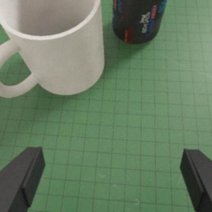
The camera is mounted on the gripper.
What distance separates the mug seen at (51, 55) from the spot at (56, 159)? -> 3.6 inches
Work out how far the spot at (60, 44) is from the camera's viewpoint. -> 6.0 inches
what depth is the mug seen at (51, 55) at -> 6.4 inches
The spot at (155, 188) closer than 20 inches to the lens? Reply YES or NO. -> YES
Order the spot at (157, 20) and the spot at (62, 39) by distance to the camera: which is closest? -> the spot at (62, 39)
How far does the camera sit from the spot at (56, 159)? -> 7.8 inches
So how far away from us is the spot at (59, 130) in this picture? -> 8.2 inches
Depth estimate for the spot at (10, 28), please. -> 5.9 inches
